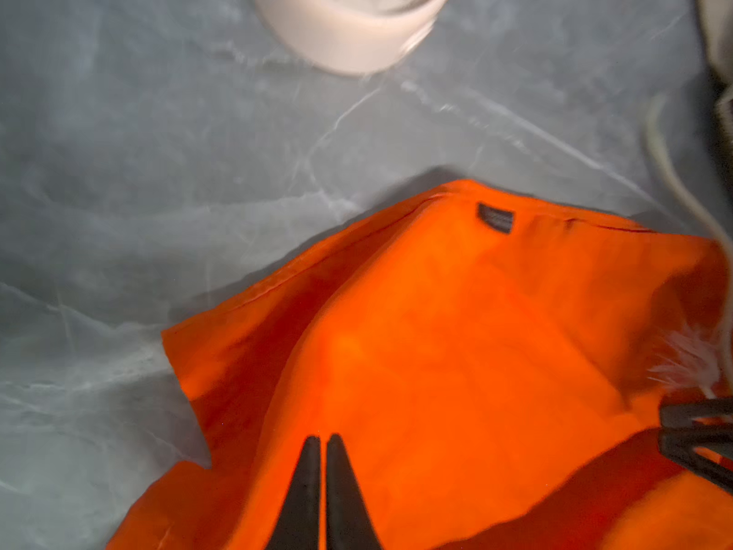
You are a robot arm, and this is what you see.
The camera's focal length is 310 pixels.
Please determine how far apart the surface at (463, 147) and the surface at (645, 317) are. No need to be exact. Say it as you would aloud. -> seven inches
Please tell me whether the surface at (667, 196) or the surface at (463, 147) is farther from the camera. -> the surface at (667, 196)
Please tell me the depth of the surface at (691, 477) as seen from the camera. No need to be exact. Say it as you would aloud. -> nine inches
